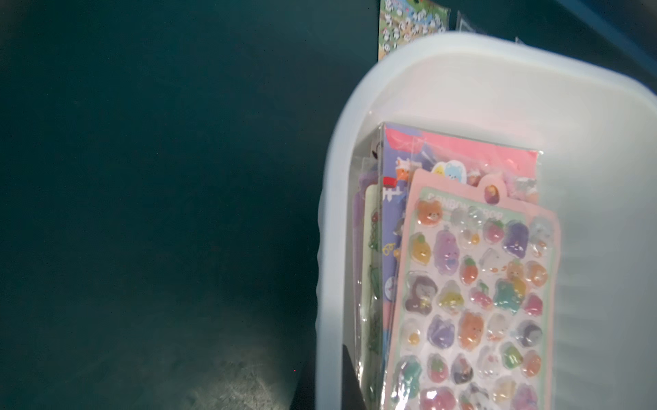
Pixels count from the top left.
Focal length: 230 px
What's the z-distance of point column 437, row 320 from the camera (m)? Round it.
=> approximately 0.10 metres
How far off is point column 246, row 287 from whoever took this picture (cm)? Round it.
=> approximately 18 centimetres
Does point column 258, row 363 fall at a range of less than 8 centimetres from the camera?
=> no
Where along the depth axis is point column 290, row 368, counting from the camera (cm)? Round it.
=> approximately 18 centimetres
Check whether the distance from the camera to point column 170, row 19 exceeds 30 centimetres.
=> no
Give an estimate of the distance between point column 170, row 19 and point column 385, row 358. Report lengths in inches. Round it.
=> approximately 10 inches
